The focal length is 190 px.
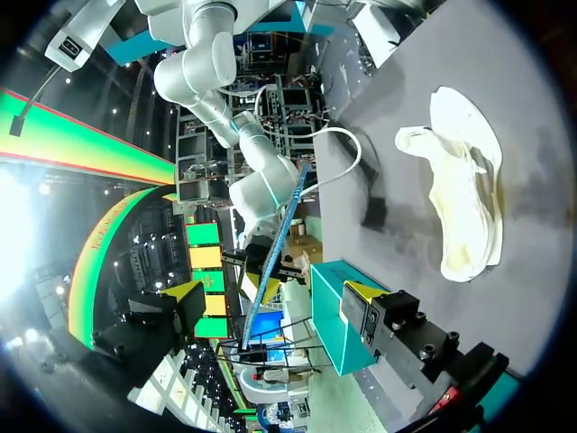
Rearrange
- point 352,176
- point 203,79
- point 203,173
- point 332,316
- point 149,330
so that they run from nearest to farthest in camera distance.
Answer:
point 149,330
point 203,79
point 352,176
point 332,316
point 203,173

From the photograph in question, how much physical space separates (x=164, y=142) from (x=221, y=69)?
20.740ft

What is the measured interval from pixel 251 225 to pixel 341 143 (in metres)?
0.492

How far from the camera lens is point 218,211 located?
19.416 ft

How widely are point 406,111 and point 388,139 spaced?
101mm

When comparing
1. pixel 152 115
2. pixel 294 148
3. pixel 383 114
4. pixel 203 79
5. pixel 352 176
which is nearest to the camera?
pixel 203 79

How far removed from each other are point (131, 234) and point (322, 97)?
211.65 inches

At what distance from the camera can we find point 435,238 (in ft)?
0.946

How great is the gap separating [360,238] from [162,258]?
6241 mm

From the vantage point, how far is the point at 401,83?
0.293 m

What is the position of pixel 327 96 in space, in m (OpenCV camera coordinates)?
(0.632, -1.647, 2.225)

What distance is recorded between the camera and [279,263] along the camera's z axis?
1.004ft

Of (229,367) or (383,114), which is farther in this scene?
(229,367)

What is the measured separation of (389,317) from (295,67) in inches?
188.07

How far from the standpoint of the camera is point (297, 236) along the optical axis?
406.7 cm

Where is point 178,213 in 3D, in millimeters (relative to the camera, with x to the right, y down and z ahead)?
(-3552, -89, 5850)

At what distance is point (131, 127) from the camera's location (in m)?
3.472

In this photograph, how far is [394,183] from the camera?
1.357ft

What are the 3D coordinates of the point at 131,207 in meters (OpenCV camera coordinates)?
(-3.963, -0.210, 3.867)

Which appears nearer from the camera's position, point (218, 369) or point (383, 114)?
point (383, 114)

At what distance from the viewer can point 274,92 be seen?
238.3 cm

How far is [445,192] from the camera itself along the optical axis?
0.188 metres

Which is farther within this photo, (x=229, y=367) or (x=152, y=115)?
(x=229, y=367)
